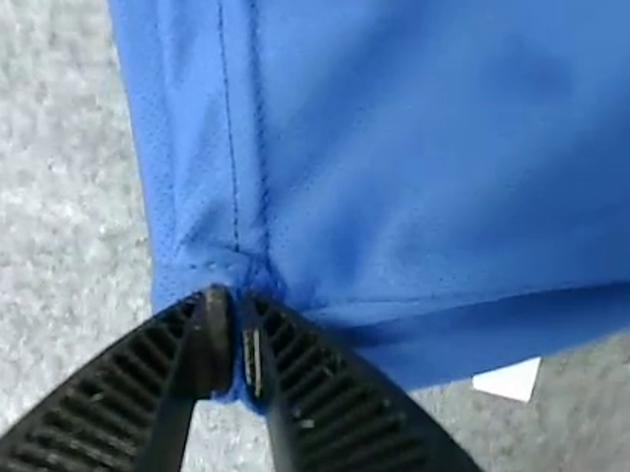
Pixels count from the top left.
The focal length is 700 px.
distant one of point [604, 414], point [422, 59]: point [604, 414]
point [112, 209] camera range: 155 millimetres
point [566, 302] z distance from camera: 150 millimetres
